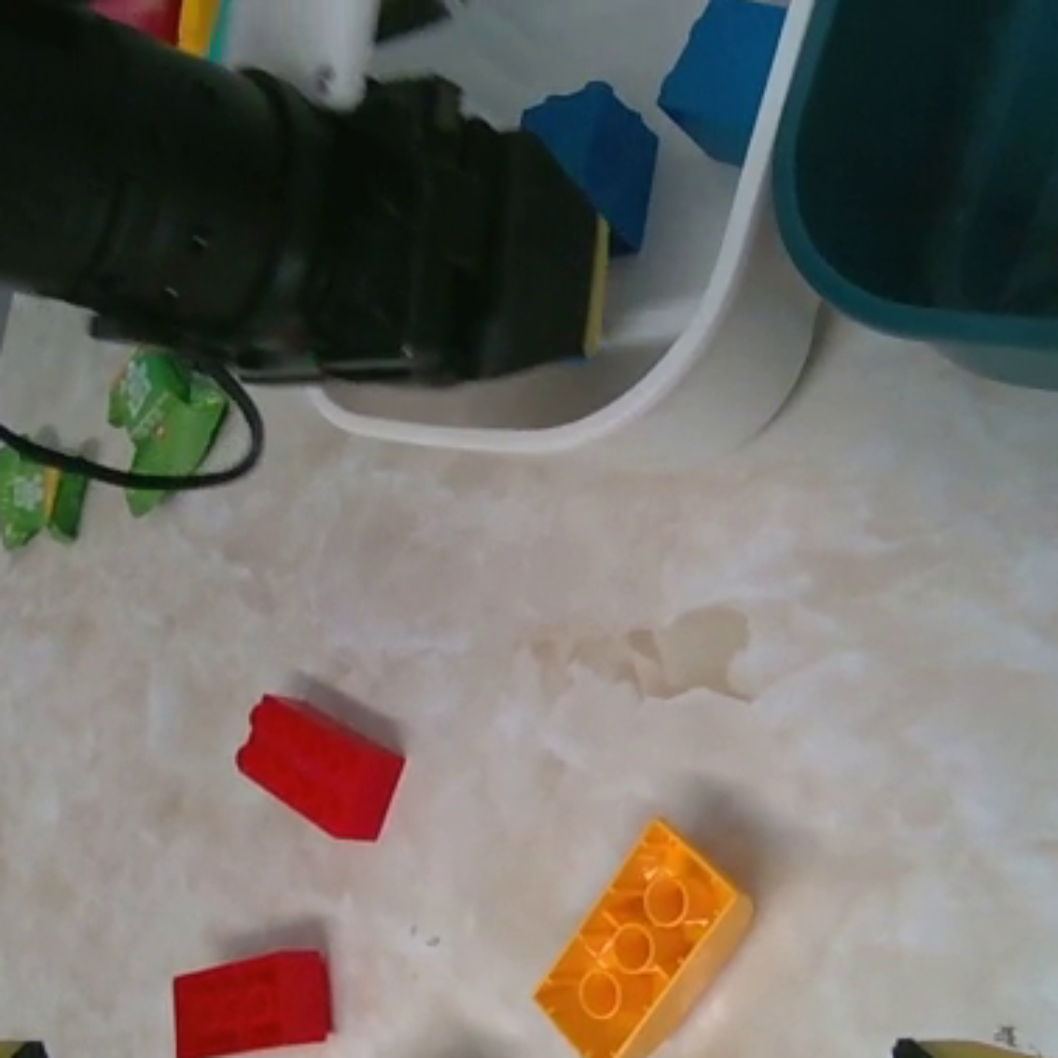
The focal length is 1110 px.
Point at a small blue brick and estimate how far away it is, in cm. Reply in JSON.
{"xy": [594, 135], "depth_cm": 32.8}
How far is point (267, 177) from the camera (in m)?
0.230
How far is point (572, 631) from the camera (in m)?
0.344
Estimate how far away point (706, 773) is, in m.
0.305
